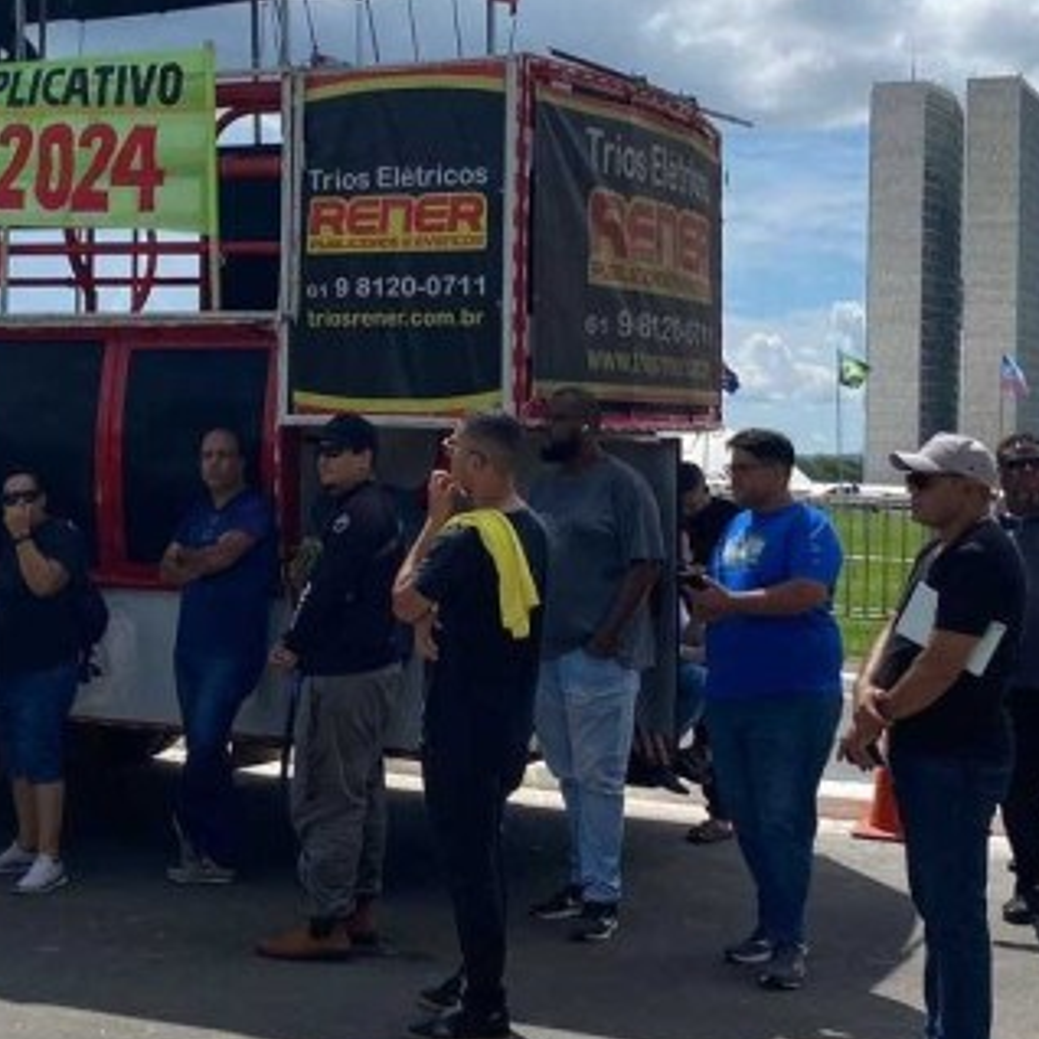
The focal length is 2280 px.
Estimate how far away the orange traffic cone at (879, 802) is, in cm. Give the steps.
Endpoints: (879, 766), (879, 841)
True span ≈ 32.2 cm
Span in the image = 841 - 766 = 75 px
Depth = focal length · true span / span in the image = 2280 · 32.2 / 75 = 978.9 cm
